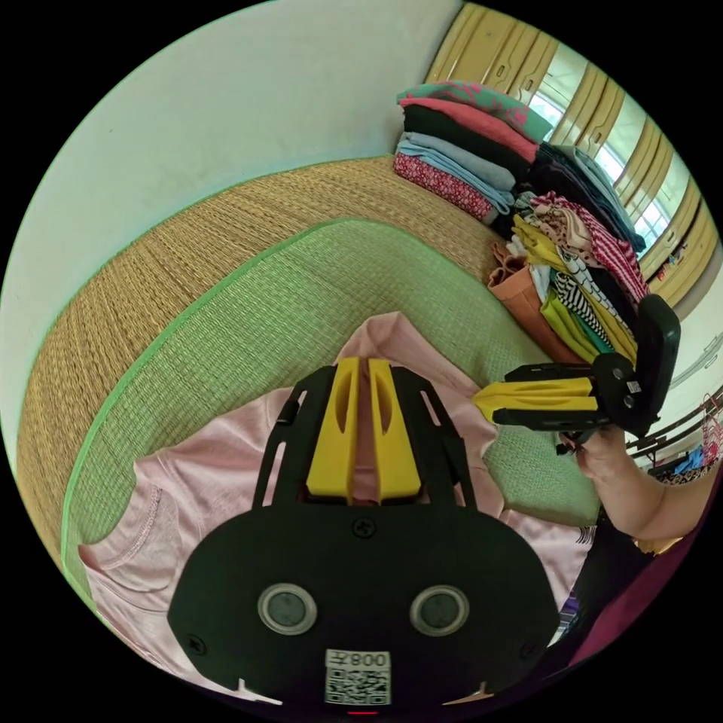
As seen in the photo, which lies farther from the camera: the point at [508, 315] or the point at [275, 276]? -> point at [508, 315]
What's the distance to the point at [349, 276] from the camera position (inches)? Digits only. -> 12.5
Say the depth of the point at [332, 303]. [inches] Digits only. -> 11.3
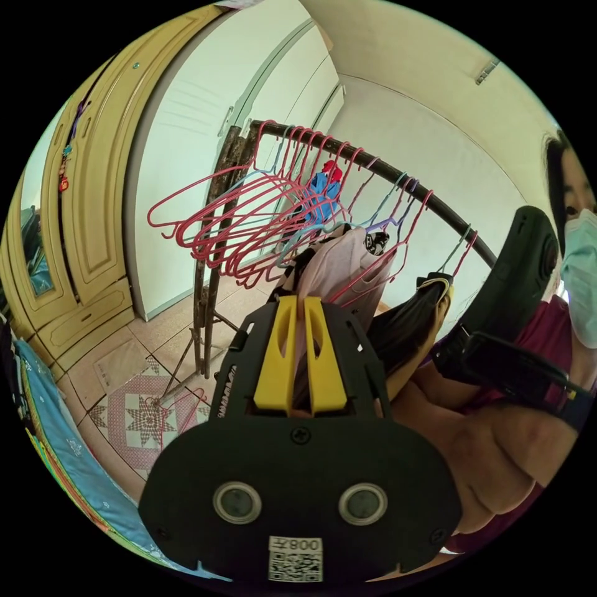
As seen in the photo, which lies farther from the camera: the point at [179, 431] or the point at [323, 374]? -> point at [179, 431]
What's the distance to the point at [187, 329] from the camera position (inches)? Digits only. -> 65.9
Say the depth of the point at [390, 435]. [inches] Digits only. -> 1.8
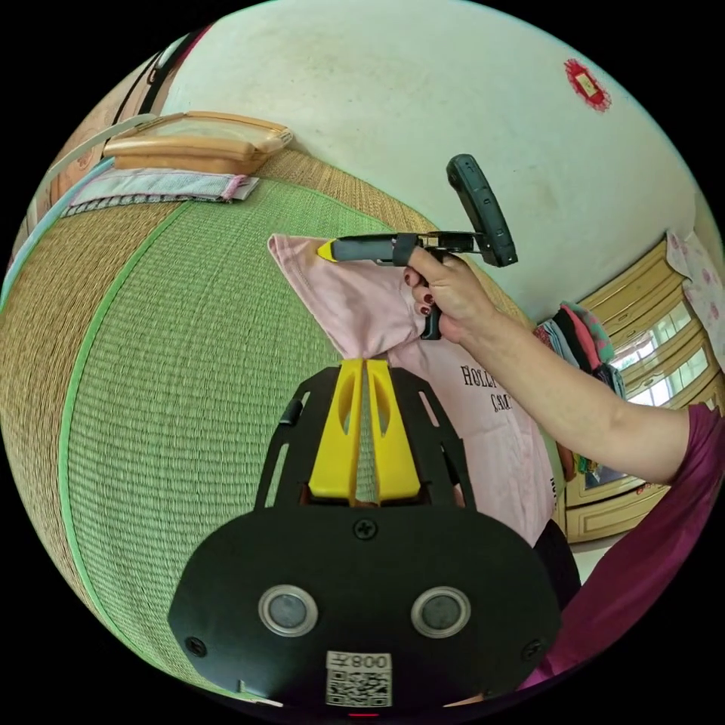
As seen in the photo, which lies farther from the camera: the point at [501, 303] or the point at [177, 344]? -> point at [501, 303]
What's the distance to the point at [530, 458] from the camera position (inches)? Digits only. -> 18.6
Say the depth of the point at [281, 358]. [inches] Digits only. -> 9.0
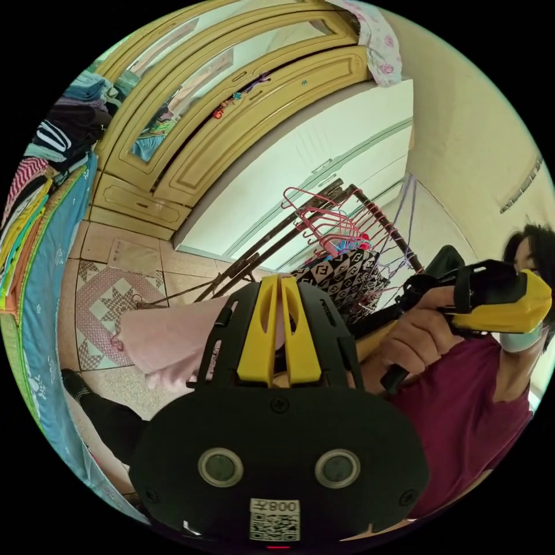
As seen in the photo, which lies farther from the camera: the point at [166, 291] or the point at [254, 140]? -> point at [166, 291]
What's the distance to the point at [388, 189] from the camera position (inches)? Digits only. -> 128.4
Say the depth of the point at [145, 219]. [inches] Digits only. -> 52.9
